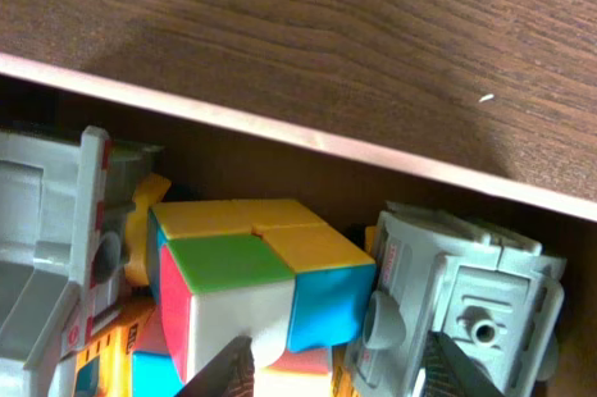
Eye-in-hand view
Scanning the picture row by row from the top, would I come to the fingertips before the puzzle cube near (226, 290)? no
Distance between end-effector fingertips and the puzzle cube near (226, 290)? 33 millimeters
